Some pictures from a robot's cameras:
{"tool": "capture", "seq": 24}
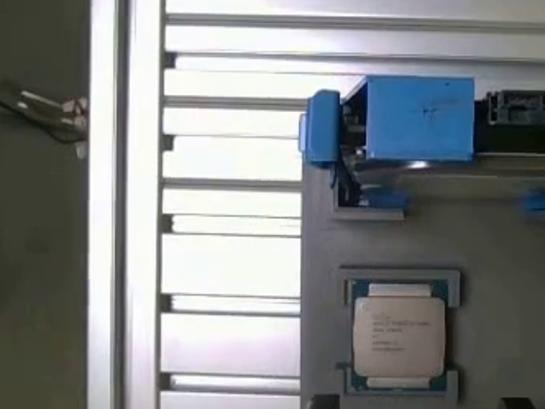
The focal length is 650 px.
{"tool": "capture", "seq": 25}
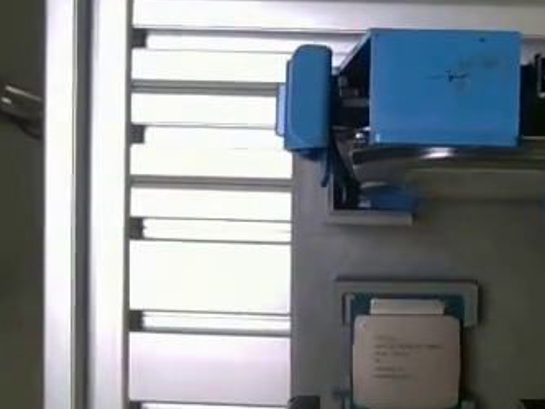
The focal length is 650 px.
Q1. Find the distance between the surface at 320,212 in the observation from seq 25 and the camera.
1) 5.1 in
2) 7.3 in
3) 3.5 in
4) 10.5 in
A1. 4

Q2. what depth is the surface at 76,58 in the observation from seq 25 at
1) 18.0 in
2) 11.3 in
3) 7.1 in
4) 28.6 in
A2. 2

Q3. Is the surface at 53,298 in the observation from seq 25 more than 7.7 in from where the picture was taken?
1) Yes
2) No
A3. 1

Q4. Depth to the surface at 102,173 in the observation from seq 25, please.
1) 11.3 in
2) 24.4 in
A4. 1

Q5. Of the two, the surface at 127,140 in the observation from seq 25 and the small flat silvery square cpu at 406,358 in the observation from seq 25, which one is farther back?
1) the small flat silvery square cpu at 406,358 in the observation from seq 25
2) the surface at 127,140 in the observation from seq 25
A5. 2

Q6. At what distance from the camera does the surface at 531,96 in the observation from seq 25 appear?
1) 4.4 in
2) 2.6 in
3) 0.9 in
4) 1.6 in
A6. 1

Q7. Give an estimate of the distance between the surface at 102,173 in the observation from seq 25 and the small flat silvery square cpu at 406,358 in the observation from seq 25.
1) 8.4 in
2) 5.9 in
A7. 2

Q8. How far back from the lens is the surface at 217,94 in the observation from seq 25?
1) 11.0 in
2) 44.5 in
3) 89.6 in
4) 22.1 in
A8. 1

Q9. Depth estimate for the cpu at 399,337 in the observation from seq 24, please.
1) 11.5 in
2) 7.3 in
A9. 1

